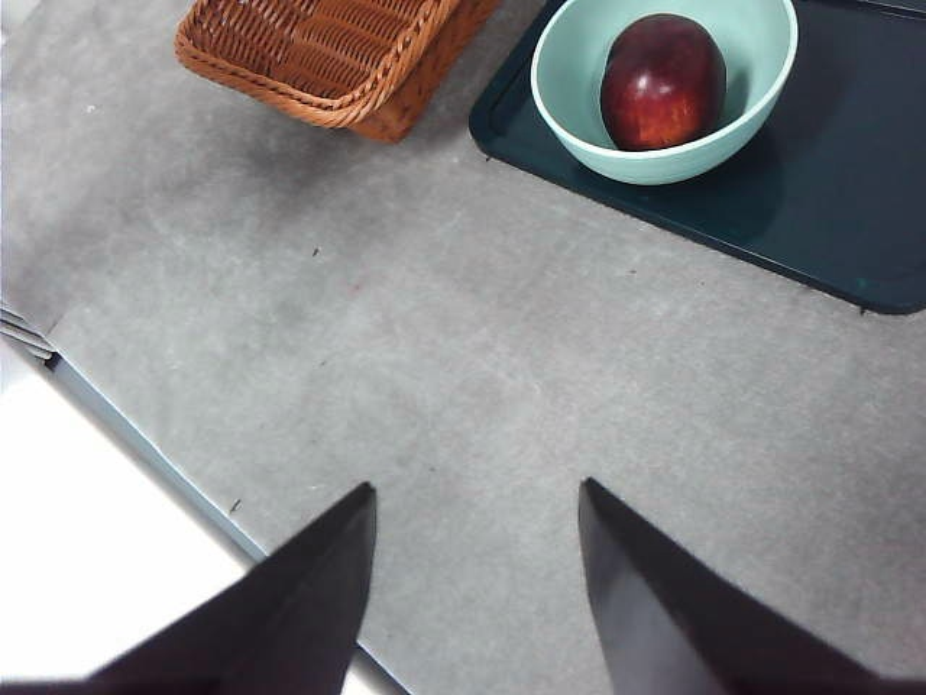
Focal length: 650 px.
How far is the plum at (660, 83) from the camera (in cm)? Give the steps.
Real span ≈ 5.6 cm
Opposite edges: (602, 83), (725, 83)
Apparent span = 725 - 602 = 123 px
Distance from the camera = focal length × real span / apparent span = 650 × 5.6 / 123 = 29.6 cm
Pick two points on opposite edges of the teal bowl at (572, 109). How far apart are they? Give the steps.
Real span ≈ 10.8 cm
Opposite edges: (533, 92), (780, 92)
Apparent span = 780 - 533 = 247 px
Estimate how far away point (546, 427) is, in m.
0.319
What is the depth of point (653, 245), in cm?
33.5
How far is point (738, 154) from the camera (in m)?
0.335
